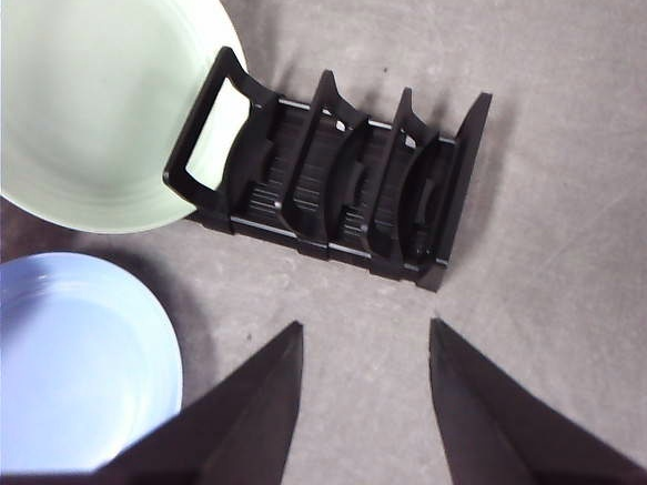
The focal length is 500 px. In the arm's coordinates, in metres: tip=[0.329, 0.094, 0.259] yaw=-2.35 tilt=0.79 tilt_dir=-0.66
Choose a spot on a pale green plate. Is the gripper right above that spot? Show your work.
Pale green plate: at (114, 36)
Going straight down, the gripper lands at: (402, 398)
Offset right in the picture ≈ -0.187 m
Offset up in the picture ≈ 0.227 m
Picture right, in the arm's axes = (cos(yaw), sin(yaw)) = (cos(-2.35), sin(-2.35)) = (-0.703, -0.711)
Picture up, in the arm's axes = (-sin(yaw), cos(yaw)) = (0.711, -0.703)
Move = offset right × picture right + offset up × picture up = -0.187 × (-0.703, -0.711) + 0.227 × (0.711, -0.703) = (0.293, -0.027) m
Goal = tip + move = (0.329, 0.094) + (0.293, -0.027) = (0.622, 0.067) m
Length of the move = √(0.293² + (-0.027)²) = 0.294 m
Lined up (within 0.02 m)? 0.294 ≥ 0.02, so no
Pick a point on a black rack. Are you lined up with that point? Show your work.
Black rack: at (324, 180)
Going straight down, the gripper lands at: (402, 398)
Offset right in the picture ≈ -0.050 m
Offset up in the picture ≈ 0.142 m
Picture right, in the arm's axes = (cos(yaw), sin(yaw)) = (cos(-2.35), sin(-2.35)) = (-0.703, -0.711)
Picture up, in the arm's axes = (-sin(yaw), cos(yaw)) = (0.711, -0.703)
Move = offset right × picture right + offset up × picture up = -0.050 × (-0.703, -0.711) + 0.142 × (0.711, -0.703) = (0.136, -0.064) m
Goal = tip + move = (0.329, 0.094) + (0.136, -0.064) = (0.465, 0.030) m
Length of the move = √(0.136² + (-0.064)²) = 0.150 m
Lined up (within 0.02 m)? 0.150 ≥ 0.02, so no
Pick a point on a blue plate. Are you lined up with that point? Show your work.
Blue plate: at (92, 371)
Going straight down, the gripper lands at: (402, 398)
Offset right in the picture ≈ -0.213 m
Offset up in the picture ≈ 0.017 m
Picture right, in the arm's axes = (cos(yaw), sin(yaw)) = (cos(-2.35), sin(-2.35)) = (-0.703, -0.711)
Picture up, in the arm's axes = (-sin(yaw), cos(yaw)) = (0.711, -0.703)
Move = offset right × picture right + offset up × picture up = -0.213 × (-0.703, -0.711) + 0.017 × (0.711, -0.703) = (0.162, 0.139) m
Goal = tip + move = (0.329, 0.094) + (0.162, 0.139) = (0.491, 0.233) m
Length of the move = √(0.162² + 0.139²) = 0.213 m
Lined up (within 0.02 m)? 0.213 ≥ 0.02, so no
